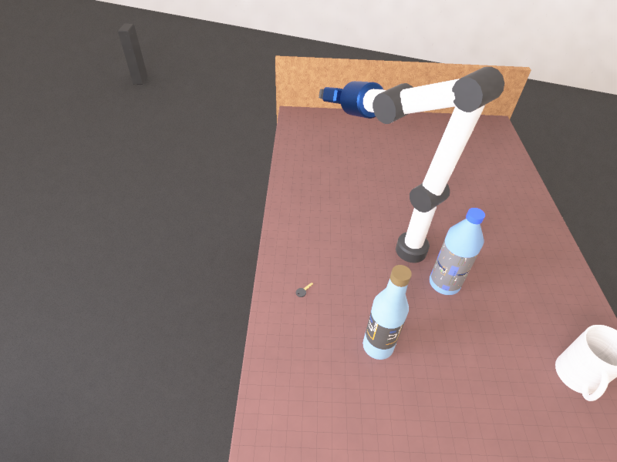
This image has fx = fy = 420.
Out of pixel (x=179, y=57) and the bottle seen at (x=458, y=253), the one further from the camera is pixel (x=179, y=57).
Given the mug seen at (x=586, y=365) and pixel (x=378, y=4), the farther one from the lens is pixel (x=378, y=4).
By my estimate, pixel (x=180, y=96) is 260.3 centimeters from the camera.
The distance from the camera to pixel (x=93, y=200) comes out to 195.2 centimeters.
